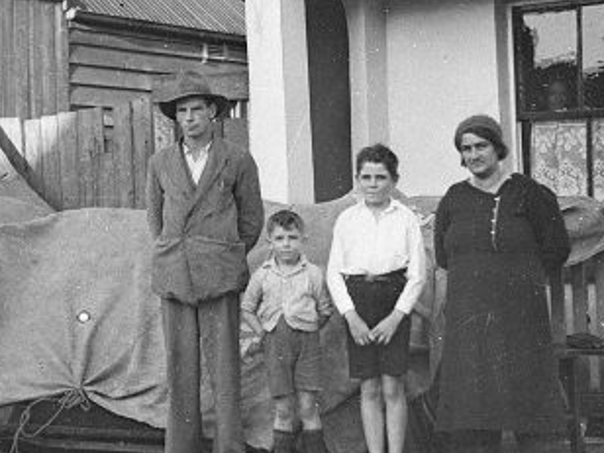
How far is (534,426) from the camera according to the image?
6.97m

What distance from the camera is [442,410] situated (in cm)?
717

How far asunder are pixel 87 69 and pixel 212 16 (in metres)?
2.68

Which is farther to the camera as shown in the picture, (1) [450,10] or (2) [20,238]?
(1) [450,10]

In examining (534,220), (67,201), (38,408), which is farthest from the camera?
(67,201)

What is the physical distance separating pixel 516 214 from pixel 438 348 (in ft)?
4.64

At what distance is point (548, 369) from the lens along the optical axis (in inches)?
279

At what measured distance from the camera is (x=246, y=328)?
26.6 feet

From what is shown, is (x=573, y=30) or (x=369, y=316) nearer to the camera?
(x=369, y=316)

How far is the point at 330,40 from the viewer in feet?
42.6

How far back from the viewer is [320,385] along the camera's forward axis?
7.40 m

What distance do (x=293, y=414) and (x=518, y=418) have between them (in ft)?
3.72

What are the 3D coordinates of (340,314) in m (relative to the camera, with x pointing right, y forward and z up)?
(0.19, 7.45, -0.45)

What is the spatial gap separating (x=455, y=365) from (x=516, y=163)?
5.27 m

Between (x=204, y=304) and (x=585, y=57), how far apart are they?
218 inches

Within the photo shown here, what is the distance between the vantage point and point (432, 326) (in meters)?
8.24

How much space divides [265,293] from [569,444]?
2080mm

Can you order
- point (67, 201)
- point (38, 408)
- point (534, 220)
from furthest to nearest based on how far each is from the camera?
point (67, 201), point (38, 408), point (534, 220)

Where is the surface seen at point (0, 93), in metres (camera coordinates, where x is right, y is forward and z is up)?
(-2.74, 13.26, 1.22)

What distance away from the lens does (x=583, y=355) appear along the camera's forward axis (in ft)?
28.4

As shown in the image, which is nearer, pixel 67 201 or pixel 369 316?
pixel 369 316

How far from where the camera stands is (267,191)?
12277mm

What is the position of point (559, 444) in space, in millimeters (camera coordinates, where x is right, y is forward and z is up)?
(1491, 8648, -1262)
